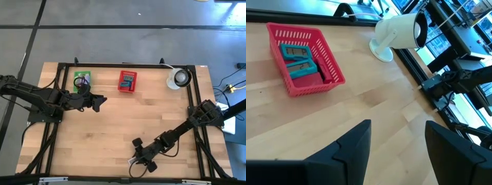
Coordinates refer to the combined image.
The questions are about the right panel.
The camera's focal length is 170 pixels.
Projected onto the approach axis, the distance from the fingertips to the red basket at (325, 63) comes to 0.30 m.
Compared with the fingertips, the red basket at (325, 63) sits off to the side by 0.14 m to the left.
